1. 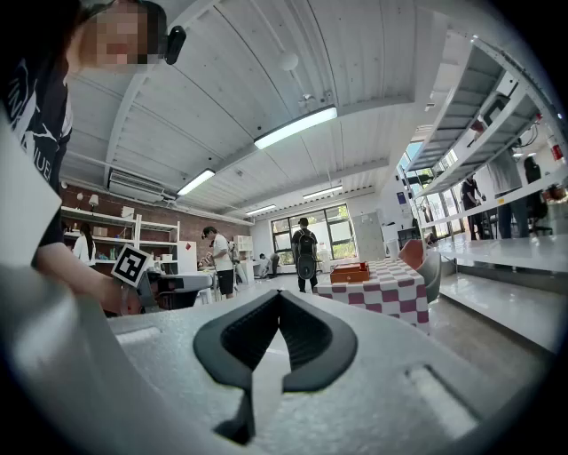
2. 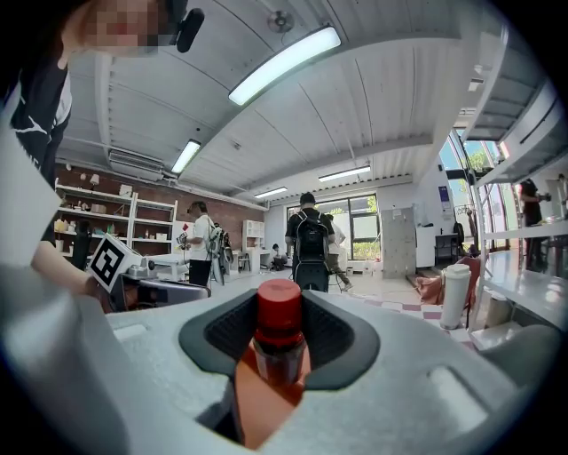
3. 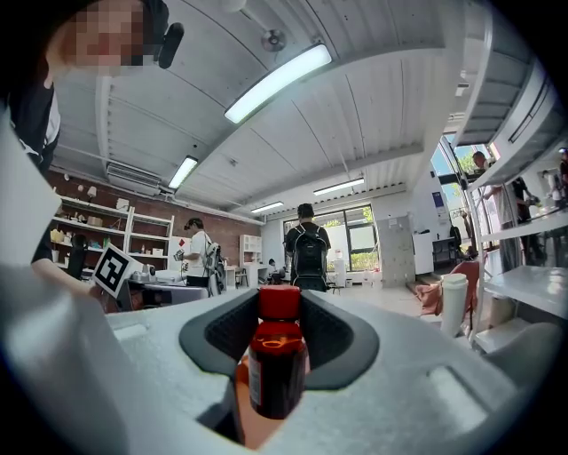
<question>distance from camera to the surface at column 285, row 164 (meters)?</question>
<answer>2.63</answer>
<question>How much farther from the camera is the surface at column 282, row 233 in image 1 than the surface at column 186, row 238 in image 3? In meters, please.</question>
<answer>2.50</answer>
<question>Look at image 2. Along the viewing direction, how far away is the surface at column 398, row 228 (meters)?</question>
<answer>2.91</answer>
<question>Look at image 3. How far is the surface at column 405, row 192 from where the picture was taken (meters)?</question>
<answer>3.18</answer>
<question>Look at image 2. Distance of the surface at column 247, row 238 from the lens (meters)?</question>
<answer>4.98</answer>
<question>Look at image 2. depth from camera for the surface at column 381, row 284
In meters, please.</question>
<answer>2.53</answer>
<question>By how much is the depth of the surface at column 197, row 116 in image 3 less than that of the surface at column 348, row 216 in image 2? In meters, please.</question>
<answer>2.91</answer>
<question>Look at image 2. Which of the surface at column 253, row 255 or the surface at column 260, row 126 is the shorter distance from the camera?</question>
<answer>surface at column 260, row 126</answer>
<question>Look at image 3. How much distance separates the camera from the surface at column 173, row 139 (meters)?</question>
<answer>1.62</answer>
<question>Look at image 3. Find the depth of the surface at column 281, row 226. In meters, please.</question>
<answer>5.06</answer>
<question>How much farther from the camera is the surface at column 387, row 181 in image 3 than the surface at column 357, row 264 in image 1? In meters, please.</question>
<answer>2.26</answer>
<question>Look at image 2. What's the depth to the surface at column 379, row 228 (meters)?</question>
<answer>3.71</answer>
